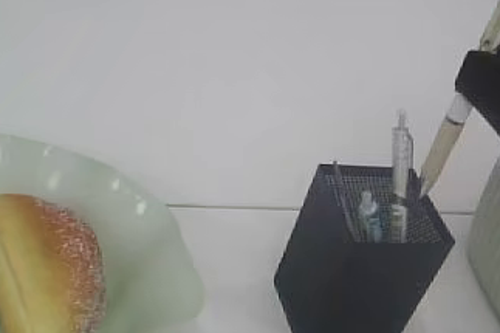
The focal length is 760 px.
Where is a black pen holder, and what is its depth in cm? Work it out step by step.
Location: (350, 291)
Opposite edges: (289, 237), (425, 290)
Size in pixels = sqrt((425 - 289)**2 + (290 - 237)**2) = 146 px
Actual size ~ 9.7 cm
Depth = focal length * actual size / size in pixels = 760 * 9.7 / 146 = 50.5 cm
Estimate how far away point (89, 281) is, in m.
0.42
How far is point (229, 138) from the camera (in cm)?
64.7
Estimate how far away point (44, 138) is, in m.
0.57
